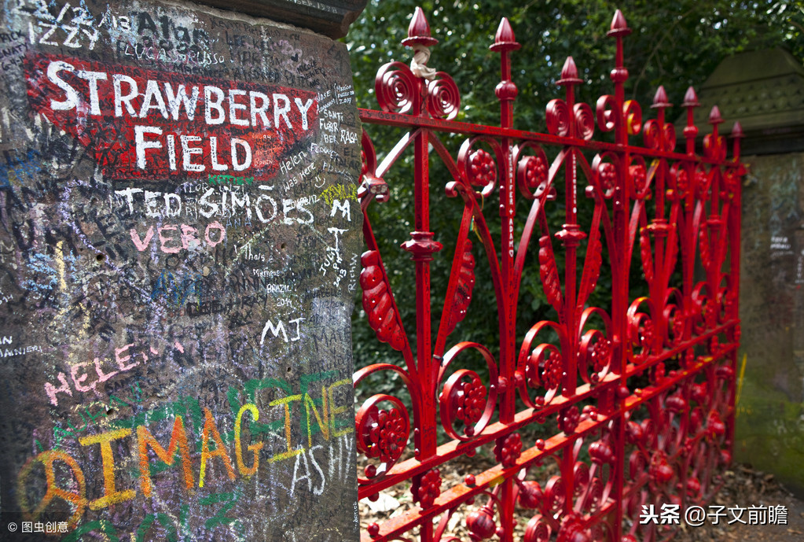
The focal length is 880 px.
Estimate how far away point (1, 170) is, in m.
1.879
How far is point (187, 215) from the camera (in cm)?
206.1
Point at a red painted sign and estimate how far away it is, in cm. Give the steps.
Location: (170, 119)
Edges: (30, 97), (312, 134)
Apparent size = √((312 - 30)² + (134 - 97)²) = 284 px
Actual size ≈ 65.7 cm
Distance = focal length · actual size / apparent size = 880 · 65.7 / 284 = 203.6 cm
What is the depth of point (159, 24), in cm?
203.1
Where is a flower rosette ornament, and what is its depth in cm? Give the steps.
Location: (467, 394)
Edges: (463, 440), (470, 342)
Apparent size = √((470 - 463)² + (440 - 342)²) = 98 px
Actual size ≈ 32.0 cm
Distance = focal length · actual size / apparent size = 880 · 32.0 / 98 = 287.3 cm
